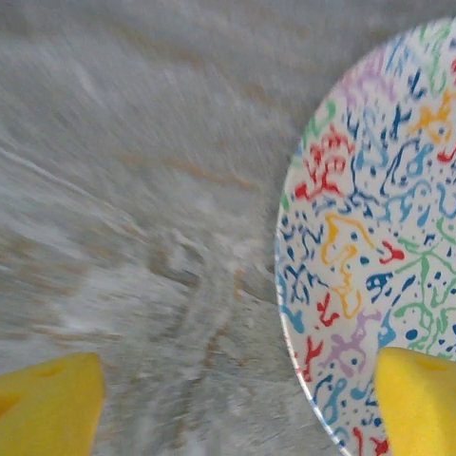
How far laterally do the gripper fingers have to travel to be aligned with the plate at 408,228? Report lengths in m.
right: 0.083 meters
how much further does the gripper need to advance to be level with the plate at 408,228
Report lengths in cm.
9.2 centimeters
